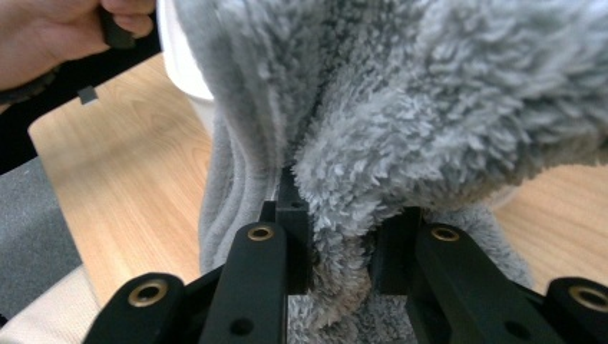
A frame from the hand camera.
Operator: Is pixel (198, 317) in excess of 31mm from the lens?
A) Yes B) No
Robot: A
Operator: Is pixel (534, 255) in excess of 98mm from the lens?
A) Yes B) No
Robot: A
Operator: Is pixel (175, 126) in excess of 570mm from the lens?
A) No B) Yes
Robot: A
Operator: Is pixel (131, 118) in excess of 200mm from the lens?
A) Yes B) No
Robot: A
